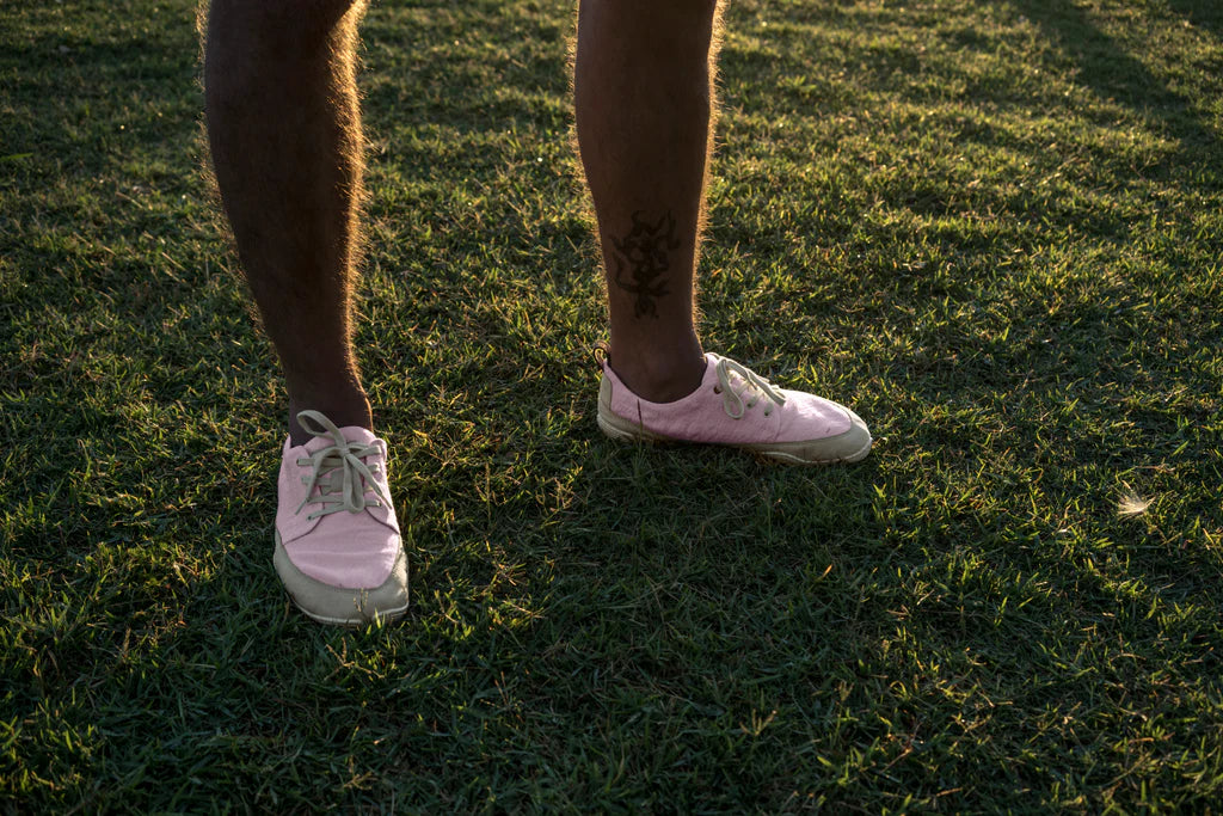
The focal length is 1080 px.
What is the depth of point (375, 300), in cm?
140.4
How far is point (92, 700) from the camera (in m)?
0.868
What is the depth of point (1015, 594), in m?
0.974
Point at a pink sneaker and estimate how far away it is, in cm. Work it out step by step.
Pixel: (737, 417)
Endpoints: (601, 400), (870, 435)
Apparent size = √((870 - 601)² + (435 - 400)²) = 271 px
Real size ≈ 27.8 cm
Depth = focal length · real size / apparent size = 1080 · 27.8 / 271 = 110.8 cm
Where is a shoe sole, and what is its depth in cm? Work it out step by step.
Pixel: (764, 449)
Endpoints: (601, 427), (865, 456)
Apparent size = √((865 - 601)² + (456 - 427)²) = 266 px
Real size ≈ 27.7 cm
Depth = focal length · real size / apparent size = 1080 · 27.7 / 266 = 112.5 cm
